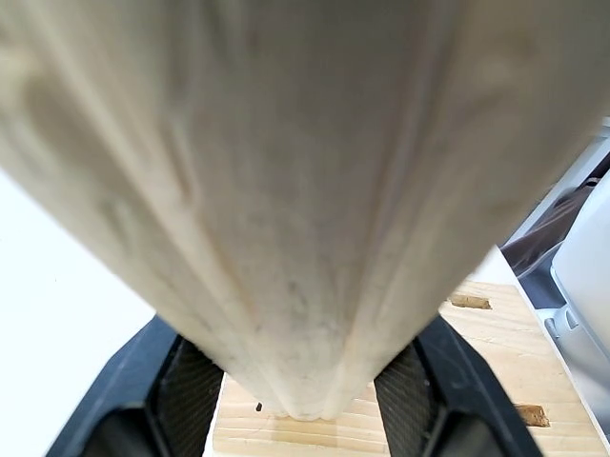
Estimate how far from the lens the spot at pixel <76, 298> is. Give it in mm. 245 mm
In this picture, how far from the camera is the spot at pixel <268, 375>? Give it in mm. 73 mm
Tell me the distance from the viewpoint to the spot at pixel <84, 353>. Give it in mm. 215 mm
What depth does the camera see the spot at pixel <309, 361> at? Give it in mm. 65 mm
